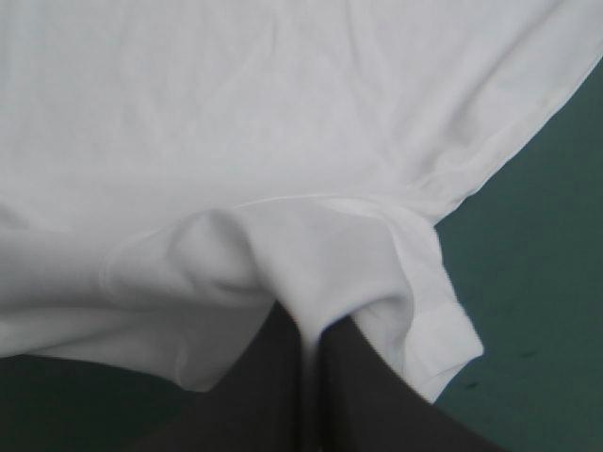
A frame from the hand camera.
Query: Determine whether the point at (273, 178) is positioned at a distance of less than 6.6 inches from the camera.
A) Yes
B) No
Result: B
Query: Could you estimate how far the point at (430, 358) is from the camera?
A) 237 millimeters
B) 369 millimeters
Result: A
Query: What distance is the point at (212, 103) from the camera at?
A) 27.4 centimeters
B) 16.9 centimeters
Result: A
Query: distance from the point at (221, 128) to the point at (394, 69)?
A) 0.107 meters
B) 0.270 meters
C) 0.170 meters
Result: A
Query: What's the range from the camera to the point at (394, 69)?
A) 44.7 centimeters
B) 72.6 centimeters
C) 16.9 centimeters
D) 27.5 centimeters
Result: D
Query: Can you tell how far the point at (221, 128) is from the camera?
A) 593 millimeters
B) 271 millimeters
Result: B
